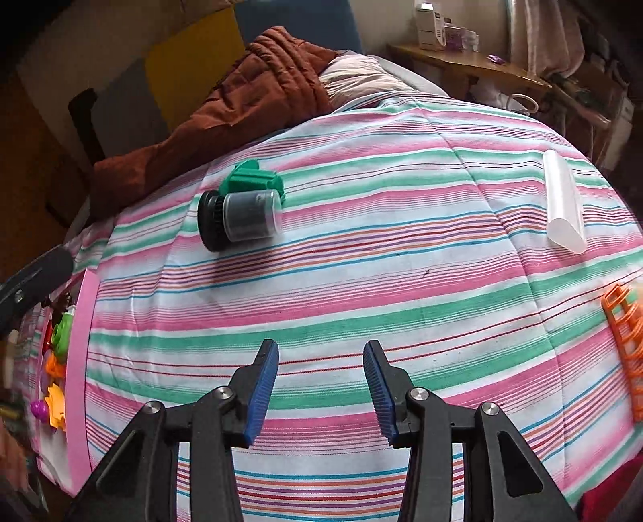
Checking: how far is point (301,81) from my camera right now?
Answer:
approx. 308 millimetres
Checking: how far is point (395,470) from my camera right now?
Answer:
approx. 106 millimetres
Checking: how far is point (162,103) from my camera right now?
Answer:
approx. 579 millimetres
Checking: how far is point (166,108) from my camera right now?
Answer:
approx. 598 millimetres
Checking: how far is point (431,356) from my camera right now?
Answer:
approx. 138 millimetres
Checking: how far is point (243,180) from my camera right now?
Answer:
approx. 220 millimetres
